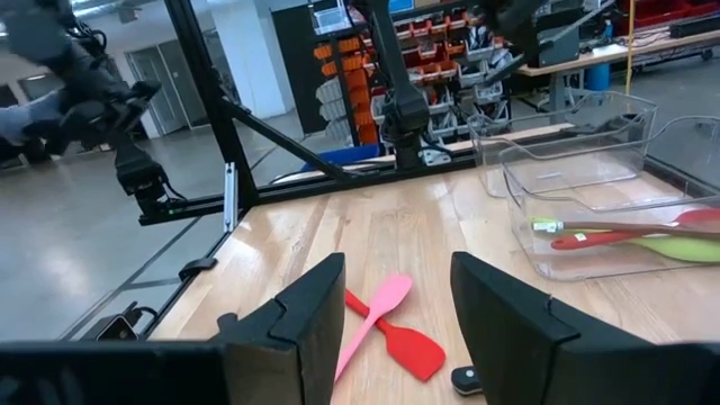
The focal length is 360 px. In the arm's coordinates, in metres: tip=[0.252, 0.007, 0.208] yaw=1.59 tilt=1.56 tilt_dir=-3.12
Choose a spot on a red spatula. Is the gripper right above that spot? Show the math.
Red spatula: pixel (416, 352)
Spot straight below the gripper: below the image
Error right in the image ≈ -0.004 m
Error up in the image ≈ 0.175 m
Image right, in the arm's axes = (cos(yaw), sin(yaw)) = (cos(1.59), sin(1.59)) = (-0.019, 1.000)
Image up, in the arm's axes = (-sin(yaw), cos(yaw)) = (-1.000, -0.019)
Move = error right × image right + error up × image up = -0.004 × (-0.019, 1.000) + 0.175 × (-1.000, -0.019) = (-0.175, -0.007) m
Goal = tip + move = (0.252, 0.007) + (-0.175, -0.007) = (0.077, 0.000) m
Distance to move = √((-0.175)² + (-0.007)²) = 0.175 m
Lined up (within 0.02 m)? 0.175 ≥ 0.02, so no
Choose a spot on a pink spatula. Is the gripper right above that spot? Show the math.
Pink spatula: pixel (394, 290)
Spot straight below the gripper: below the image
Error right in the image ≈ -0.016 m
Error up in the image ≈ 0.259 m
Image right, in the arm's axes = (cos(yaw), sin(yaw)) = (cos(1.59), sin(1.59)) = (-0.019, 1.000)
Image up, in the arm's axes = (-sin(yaw), cos(yaw)) = (-1.000, -0.019)
Move = error right × image right + error up × image up = -0.016 × (-0.019, 1.000) + 0.259 × (-1.000, -0.019) = (-0.259, -0.021) m
Goal = tip + move = (0.252, 0.007) + (-0.259, -0.021) = (-0.007, -0.014) m
Distance to move = √((-0.259)² + (-0.021)²) = 0.260 m
Lined up (within 0.02 m)? 0.260 ≥ 0.02, so no
